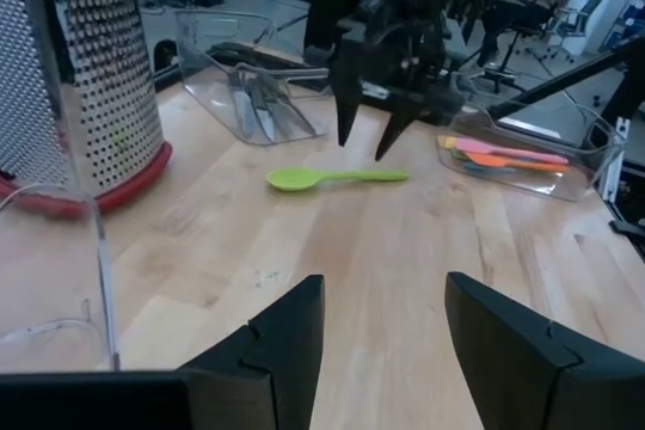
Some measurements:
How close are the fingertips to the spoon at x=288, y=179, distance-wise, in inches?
14.1
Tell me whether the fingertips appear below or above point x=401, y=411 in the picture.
above
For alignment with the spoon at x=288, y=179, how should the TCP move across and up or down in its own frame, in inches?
3.1 left, 2.2 down
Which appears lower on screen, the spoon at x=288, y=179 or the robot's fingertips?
the robot's fingertips
